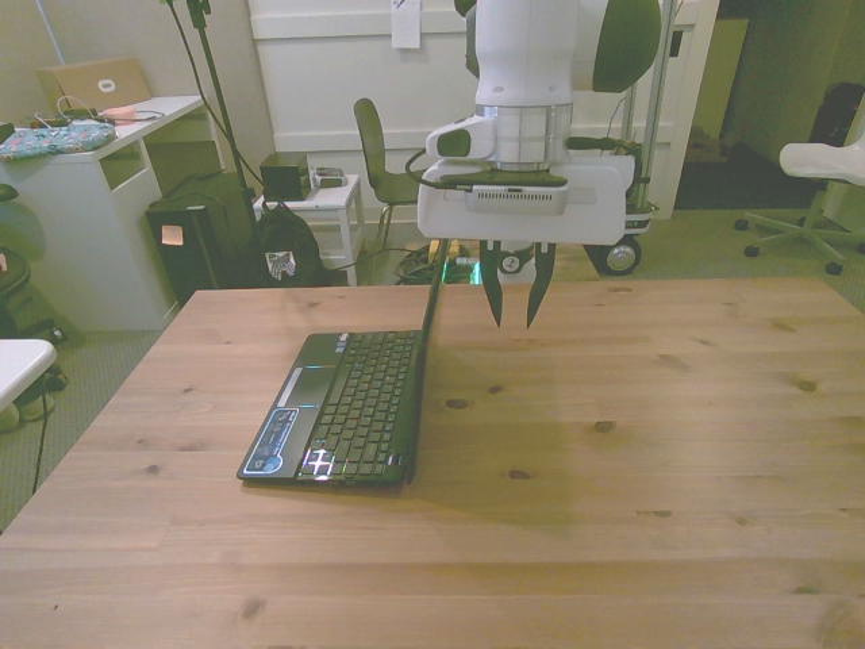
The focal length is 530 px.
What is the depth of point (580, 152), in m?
0.484
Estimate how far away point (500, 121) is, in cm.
45.1
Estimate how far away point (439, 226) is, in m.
0.529
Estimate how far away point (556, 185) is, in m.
0.490
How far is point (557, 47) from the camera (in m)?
0.422
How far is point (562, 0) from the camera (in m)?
0.409
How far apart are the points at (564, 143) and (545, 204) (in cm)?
5.7
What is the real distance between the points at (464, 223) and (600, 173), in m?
0.133
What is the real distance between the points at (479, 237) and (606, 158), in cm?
13.7
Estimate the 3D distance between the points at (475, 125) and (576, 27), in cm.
10.8
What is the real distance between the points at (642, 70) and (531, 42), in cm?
15.2
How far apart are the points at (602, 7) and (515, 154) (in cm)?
16.0
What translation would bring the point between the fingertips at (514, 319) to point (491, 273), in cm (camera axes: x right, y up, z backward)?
-2.9, 4.7, 3.1
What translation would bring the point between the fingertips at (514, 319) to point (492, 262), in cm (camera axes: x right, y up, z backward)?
-2.8, 5.8, 3.7
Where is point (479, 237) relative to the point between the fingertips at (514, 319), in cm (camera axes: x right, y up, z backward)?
-4.2, 8.2, 4.6
